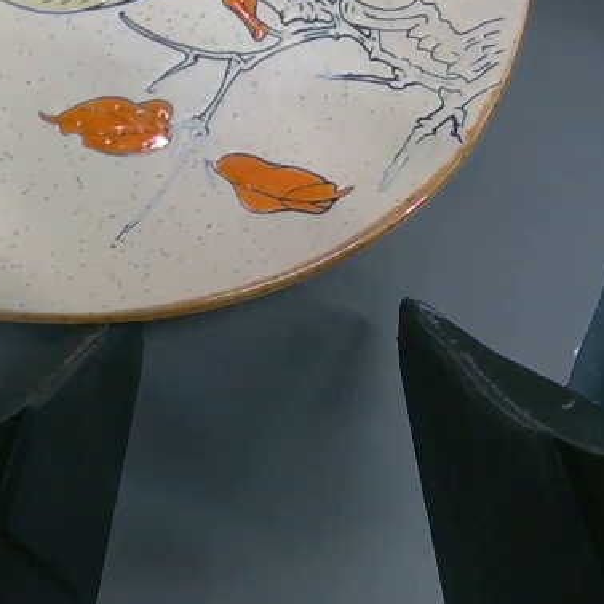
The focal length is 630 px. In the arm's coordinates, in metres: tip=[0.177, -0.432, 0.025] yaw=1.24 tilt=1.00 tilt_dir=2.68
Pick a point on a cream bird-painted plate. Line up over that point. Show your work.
Cream bird-painted plate: at (75, 87)
Spot straight below the gripper: (260, 315)
Error right in the image ~ -0.045 m
Error up in the image ~ 0.050 m
Image right, in the arm's axes = (cos(yaw), sin(yaw)) = (cos(1.24), sin(1.24)) = (0.325, 0.946)
Image up, in the arm's axes = (-sin(yaw), cos(yaw)) = (-0.946, 0.325)
Move = error right * image right + error up * image up = -0.045 * (0.325, 0.946) + 0.050 * (-0.946, 0.325) = (-0.062, -0.026) m
Goal = tip + move = (0.177, -0.432) + (-0.062, -0.026) = (0.115, -0.458) m
Length of the move = sqrt((-0.062)**2 + (-0.026)**2) = 0.067 m
Lined up before the move (within 0.02 m)? 0.067 >= 0.02, so no
